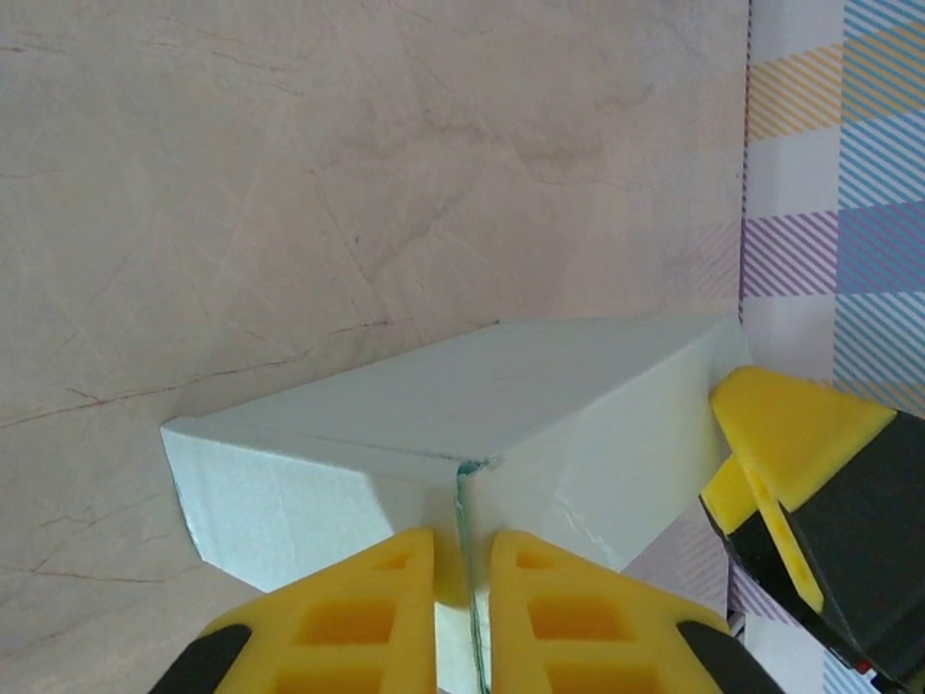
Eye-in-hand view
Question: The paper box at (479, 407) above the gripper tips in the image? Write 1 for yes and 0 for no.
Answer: 1

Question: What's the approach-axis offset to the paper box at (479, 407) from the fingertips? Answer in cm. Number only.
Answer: 3.5

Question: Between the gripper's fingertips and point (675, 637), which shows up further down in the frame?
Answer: point (675, 637)

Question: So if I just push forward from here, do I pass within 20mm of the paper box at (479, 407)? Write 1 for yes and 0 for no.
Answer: 1

